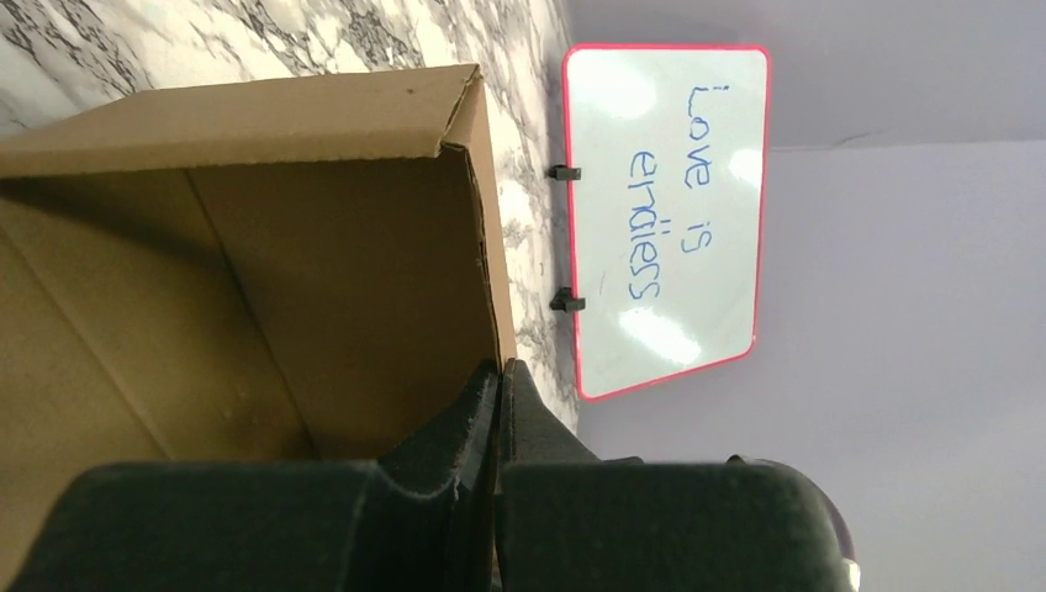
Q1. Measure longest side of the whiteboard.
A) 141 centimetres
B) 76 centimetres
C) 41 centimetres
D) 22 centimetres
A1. C) 41 centimetres

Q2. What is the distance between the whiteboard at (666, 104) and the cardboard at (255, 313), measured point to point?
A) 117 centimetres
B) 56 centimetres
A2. B) 56 centimetres

